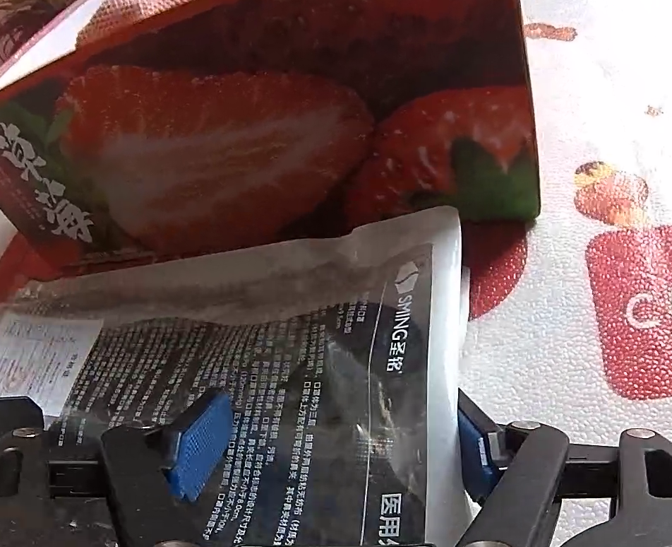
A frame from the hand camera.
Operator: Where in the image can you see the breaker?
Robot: not in this picture
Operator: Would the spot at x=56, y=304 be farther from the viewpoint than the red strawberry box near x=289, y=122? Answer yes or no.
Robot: yes
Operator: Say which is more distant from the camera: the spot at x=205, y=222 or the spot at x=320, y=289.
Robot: spot at x=205, y=222
